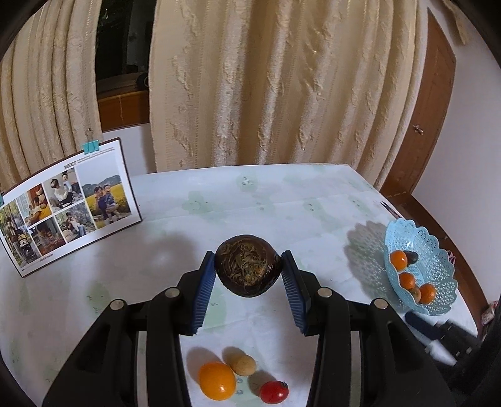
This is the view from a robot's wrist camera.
The camera's distance to the tan fruit near (241, 364) comes out to 14.4 centimetres.
The camera's distance to the dark brown round fruit near (246, 269) comes out to 10.7 centimetres.
The width of the dark brown round fruit near (246, 269) is 3.8 centimetres.
